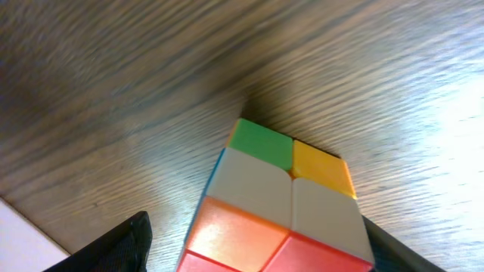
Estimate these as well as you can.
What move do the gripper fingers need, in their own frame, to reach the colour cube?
1 centimetre to the right, 2 centimetres up, 2 centimetres back.

